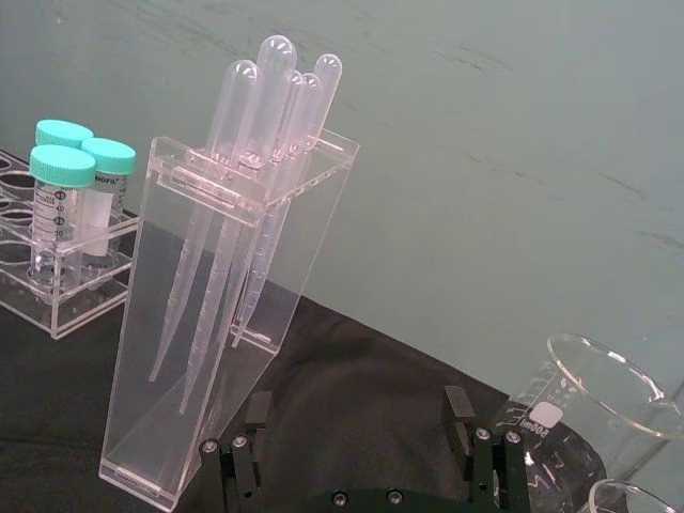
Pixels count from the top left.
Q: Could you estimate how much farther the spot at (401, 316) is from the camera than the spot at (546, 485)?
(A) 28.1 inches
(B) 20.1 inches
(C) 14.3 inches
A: (B) 20.1 inches
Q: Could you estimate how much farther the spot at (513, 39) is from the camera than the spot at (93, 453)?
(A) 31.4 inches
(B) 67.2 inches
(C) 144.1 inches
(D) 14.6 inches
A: (D) 14.6 inches
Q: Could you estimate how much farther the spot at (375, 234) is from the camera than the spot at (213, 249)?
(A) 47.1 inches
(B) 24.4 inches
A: (B) 24.4 inches
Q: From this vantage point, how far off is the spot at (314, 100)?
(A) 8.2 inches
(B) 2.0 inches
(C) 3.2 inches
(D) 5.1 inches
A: (A) 8.2 inches
